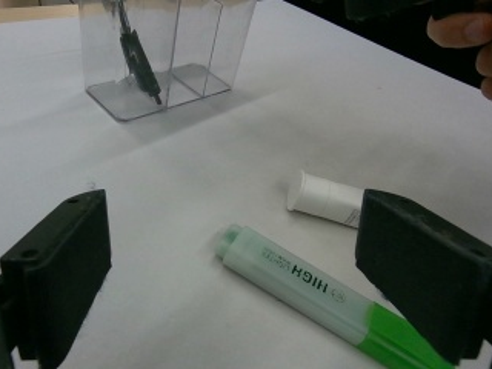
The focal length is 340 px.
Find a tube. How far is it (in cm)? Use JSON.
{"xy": [331, 200], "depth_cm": 20.3}
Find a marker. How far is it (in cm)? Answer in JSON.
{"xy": [311, 289], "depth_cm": 16.3}
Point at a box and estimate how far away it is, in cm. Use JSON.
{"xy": [174, 53], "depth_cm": 24.3}
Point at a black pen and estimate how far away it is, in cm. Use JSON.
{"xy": [139, 54], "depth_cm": 22.5}
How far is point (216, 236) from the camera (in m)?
0.193
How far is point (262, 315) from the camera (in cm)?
16.2
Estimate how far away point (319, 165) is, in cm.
26.2
